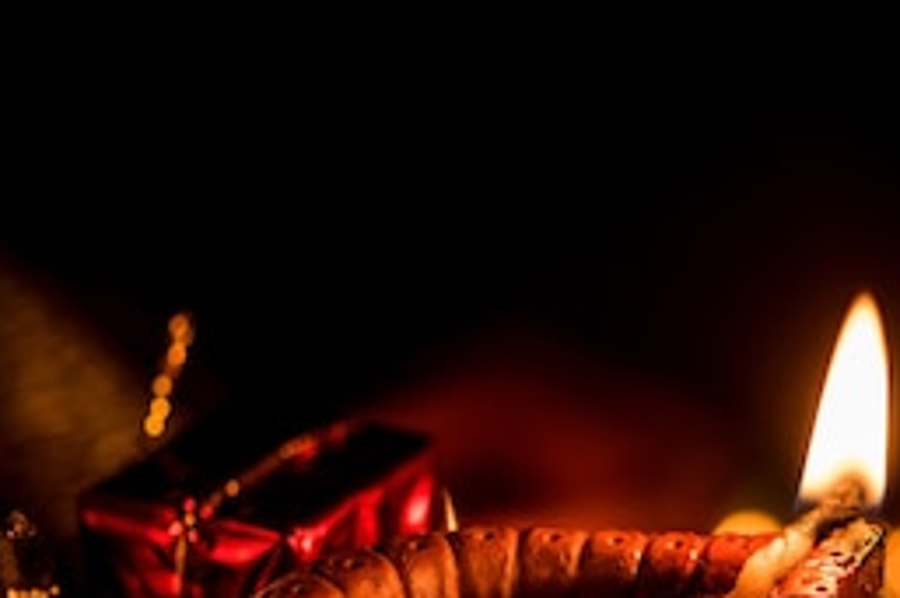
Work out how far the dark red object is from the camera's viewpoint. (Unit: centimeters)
It's roughly 32.1 cm from the lens.

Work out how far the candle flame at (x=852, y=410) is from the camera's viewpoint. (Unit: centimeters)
It's roughly 32.4 cm from the lens.

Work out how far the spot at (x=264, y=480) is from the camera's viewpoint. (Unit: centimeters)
It's roughly 32.9 cm from the lens.

